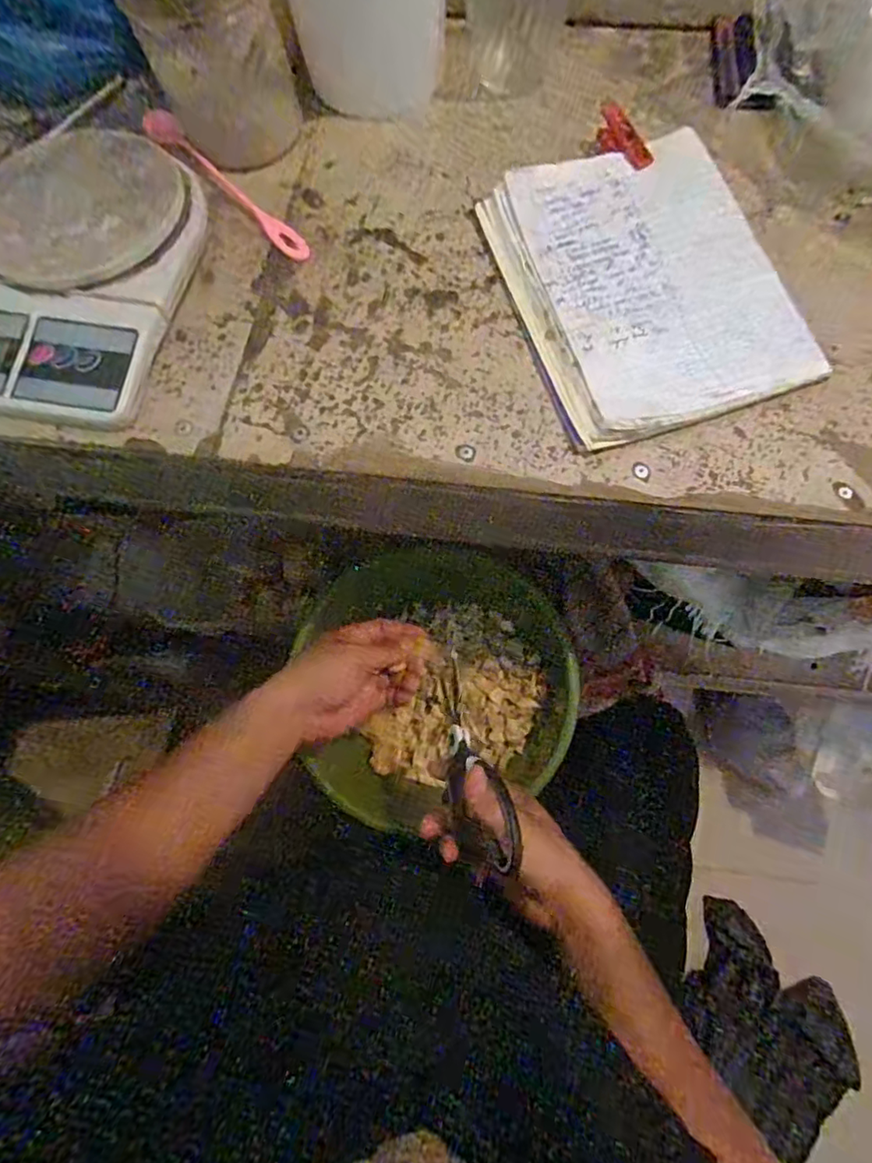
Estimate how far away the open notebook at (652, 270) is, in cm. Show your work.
Edge pixels: (580, 157), (704, 421)
True size ~ 18.9 cm
Size in the image = sqrt((704 - 580)**2 + (421 - 157)**2) = 292 px
Focal length ~ 570 px
Distance from the camera = focal length * true size / size in the image = 570 * 18.9 / 292 = 36.9 cm
